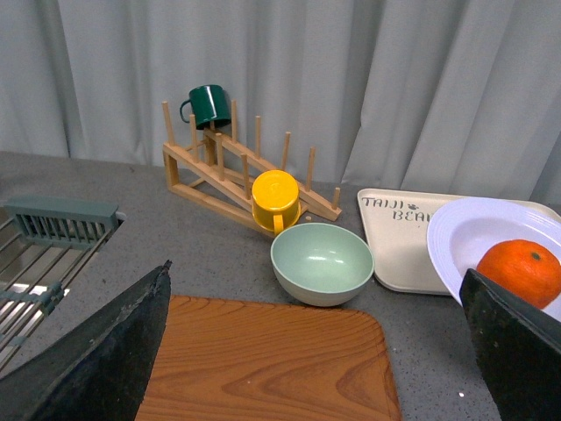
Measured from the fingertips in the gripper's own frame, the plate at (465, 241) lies 23 centimeters right, 18 centimeters down and 29 centimeters forward.
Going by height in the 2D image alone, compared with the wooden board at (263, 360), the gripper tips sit higher.
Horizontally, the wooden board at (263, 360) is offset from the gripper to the left.
